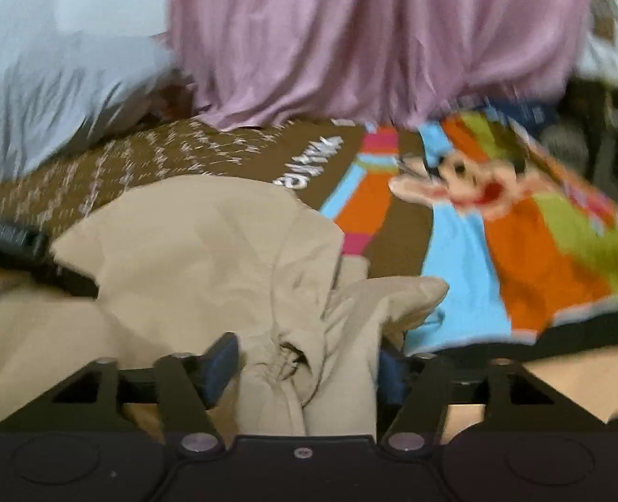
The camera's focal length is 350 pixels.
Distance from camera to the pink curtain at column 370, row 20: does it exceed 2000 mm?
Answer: no
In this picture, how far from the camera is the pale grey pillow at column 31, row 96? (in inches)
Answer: 25 in
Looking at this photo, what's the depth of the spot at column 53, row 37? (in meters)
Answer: 0.73 m
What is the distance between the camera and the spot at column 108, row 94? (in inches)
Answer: 31 in
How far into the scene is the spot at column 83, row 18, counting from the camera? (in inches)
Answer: 49 in
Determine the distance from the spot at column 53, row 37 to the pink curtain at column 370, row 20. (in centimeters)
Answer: 106 cm
